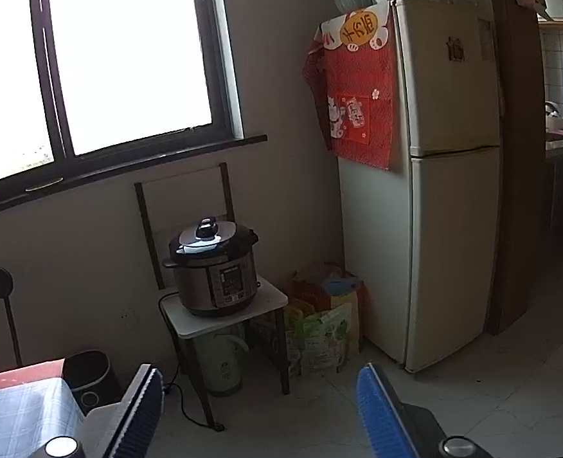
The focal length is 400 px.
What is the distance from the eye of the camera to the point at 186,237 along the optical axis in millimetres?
1248

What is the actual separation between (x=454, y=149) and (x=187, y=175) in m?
0.967

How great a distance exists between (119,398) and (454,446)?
4.873 feet

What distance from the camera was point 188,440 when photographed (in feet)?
4.084

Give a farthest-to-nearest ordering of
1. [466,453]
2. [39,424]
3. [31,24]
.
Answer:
1. [31,24]
2. [39,424]
3. [466,453]

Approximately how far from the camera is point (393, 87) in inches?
46.17

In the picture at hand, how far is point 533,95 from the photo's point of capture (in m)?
1.346

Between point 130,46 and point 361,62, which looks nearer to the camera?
point 361,62

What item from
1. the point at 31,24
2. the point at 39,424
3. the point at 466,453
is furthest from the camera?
the point at 31,24

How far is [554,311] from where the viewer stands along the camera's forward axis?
1690 millimetres

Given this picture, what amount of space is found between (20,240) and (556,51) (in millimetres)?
3826

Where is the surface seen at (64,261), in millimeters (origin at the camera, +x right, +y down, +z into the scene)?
(-798, 106, 1304)

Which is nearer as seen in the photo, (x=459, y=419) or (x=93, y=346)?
(x=459, y=419)

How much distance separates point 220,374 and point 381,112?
3.648 feet

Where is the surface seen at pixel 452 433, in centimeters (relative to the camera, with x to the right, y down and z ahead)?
(60.4, 68.4, 114.4)

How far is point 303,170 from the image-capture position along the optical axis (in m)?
1.682

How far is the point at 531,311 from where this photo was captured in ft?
5.694

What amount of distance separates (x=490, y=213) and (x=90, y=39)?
1687mm

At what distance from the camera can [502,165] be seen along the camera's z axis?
1403 millimetres

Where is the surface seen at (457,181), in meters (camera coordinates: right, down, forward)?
(0.603, -0.171, 1.262)

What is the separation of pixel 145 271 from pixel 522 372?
1.604 meters

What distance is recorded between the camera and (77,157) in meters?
1.357

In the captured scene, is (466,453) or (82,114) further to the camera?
(82,114)
